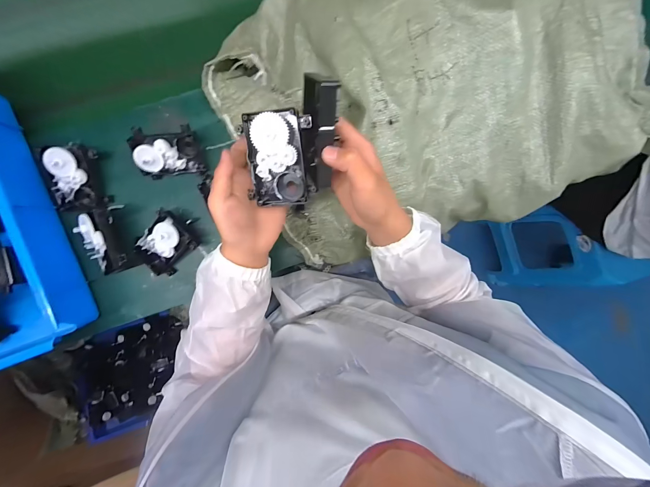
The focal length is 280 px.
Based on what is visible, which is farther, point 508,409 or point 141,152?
point 141,152

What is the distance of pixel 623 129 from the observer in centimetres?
39.8

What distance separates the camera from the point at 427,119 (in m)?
0.413

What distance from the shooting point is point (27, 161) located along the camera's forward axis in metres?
0.433

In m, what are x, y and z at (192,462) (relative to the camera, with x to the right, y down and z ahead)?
(-0.123, 0.205, 0.260)

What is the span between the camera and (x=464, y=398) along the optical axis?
0.223 metres

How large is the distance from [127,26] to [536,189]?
76.3 centimetres

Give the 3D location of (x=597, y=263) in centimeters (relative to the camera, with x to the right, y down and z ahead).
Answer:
(81.5, 6.0, 83.6)

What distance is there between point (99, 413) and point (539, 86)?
1483 millimetres

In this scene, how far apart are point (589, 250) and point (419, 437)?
0.989 m

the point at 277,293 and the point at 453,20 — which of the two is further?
the point at 277,293

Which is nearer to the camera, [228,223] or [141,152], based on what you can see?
[228,223]

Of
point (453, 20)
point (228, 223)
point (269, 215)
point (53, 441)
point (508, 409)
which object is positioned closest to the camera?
point (508, 409)

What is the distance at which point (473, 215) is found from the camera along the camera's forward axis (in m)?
0.462

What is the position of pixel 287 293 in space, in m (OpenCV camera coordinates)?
(-0.074, 0.100, 0.559)

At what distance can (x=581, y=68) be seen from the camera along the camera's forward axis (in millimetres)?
372

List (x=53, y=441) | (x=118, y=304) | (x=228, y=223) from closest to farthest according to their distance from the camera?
(x=228, y=223) < (x=118, y=304) < (x=53, y=441)

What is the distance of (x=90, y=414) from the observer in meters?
0.986

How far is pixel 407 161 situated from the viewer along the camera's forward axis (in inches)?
15.61

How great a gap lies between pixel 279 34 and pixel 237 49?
6.9 centimetres

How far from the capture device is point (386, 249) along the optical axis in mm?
343

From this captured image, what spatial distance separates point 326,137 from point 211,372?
1.116 feet

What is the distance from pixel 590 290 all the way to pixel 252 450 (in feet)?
3.656
